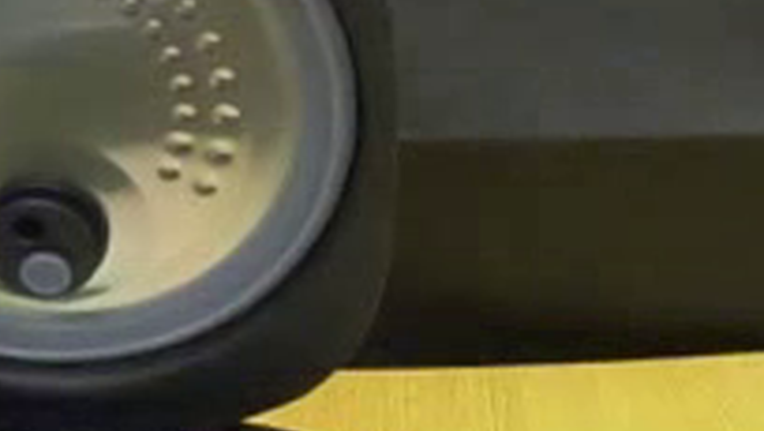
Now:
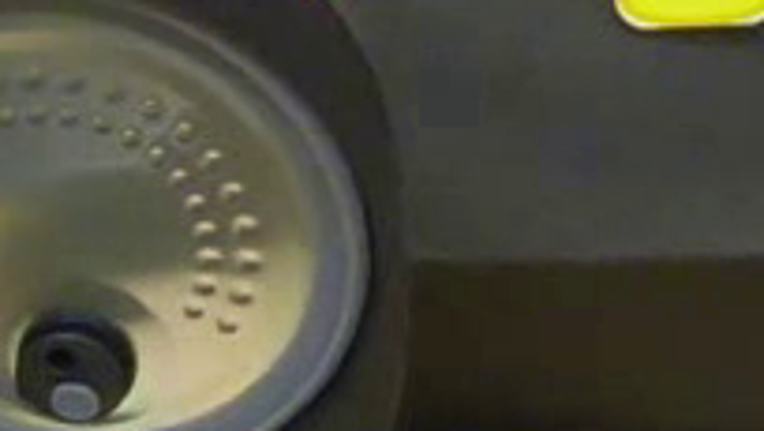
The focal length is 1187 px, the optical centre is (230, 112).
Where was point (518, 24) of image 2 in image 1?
out of view
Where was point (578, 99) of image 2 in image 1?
out of view
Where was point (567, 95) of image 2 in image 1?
out of view
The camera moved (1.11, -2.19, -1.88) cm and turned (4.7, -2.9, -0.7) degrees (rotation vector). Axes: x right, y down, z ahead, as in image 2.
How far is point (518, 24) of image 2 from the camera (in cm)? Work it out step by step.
Same point in image 1: out of view, so can't triangulate
Estimated depth: about 78.5 cm
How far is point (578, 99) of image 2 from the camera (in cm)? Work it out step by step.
Same point in image 1: out of view, so can't triangulate
Estimated depth: about 77.2 cm
